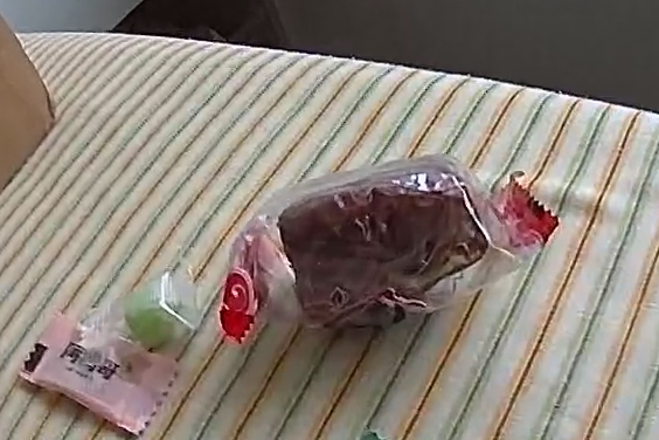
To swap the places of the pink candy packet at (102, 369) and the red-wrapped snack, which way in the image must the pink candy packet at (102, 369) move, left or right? right
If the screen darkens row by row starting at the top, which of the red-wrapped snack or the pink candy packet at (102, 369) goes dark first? the red-wrapped snack
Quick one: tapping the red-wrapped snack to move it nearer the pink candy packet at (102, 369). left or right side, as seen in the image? right
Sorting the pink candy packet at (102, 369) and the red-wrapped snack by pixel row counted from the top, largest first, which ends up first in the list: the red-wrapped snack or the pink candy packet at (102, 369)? the pink candy packet
